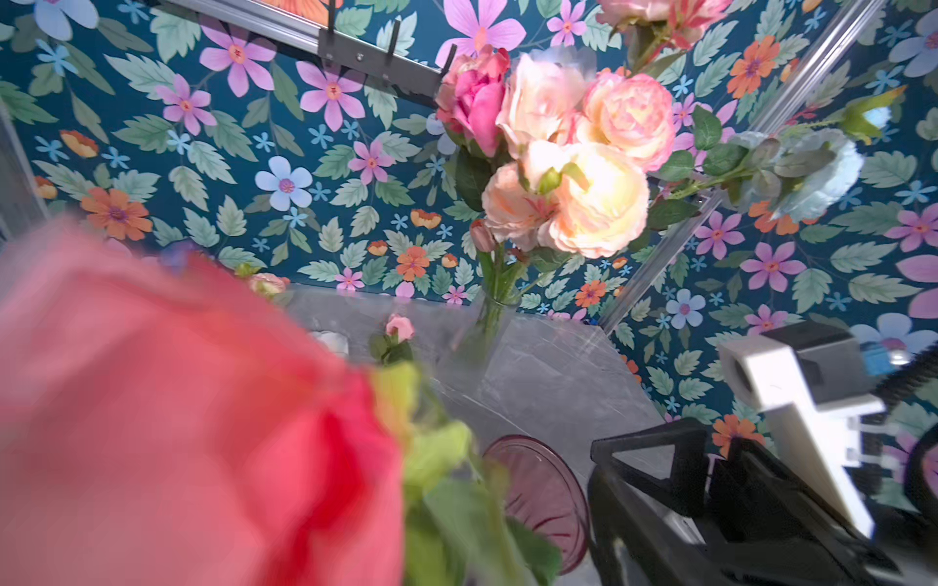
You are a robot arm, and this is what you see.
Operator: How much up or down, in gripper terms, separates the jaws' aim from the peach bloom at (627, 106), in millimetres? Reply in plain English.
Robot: Move 95 millimeters up.
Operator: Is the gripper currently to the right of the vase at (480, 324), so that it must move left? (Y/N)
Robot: N
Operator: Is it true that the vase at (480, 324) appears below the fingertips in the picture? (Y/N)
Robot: N.
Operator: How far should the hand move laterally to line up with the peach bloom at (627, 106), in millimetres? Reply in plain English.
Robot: Just about 118 millimeters to the right.
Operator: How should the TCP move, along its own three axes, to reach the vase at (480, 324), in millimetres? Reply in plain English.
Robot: The gripper should go 43 millimeters to the right, 192 millimeters down and 391 millimeters forward.
